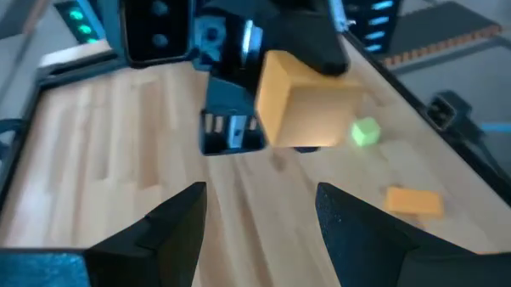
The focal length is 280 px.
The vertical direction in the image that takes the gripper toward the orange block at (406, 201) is down.
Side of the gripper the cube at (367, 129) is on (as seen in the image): right
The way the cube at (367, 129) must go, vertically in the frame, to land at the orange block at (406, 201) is down.
